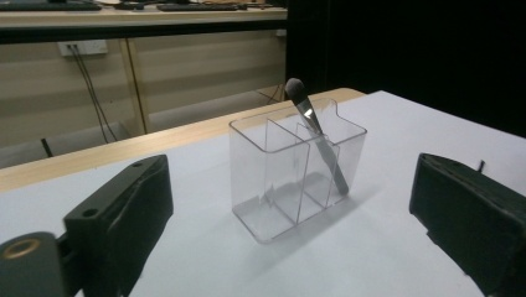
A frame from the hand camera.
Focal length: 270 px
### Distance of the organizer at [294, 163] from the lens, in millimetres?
~216 millimetres

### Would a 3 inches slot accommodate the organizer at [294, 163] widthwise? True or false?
false

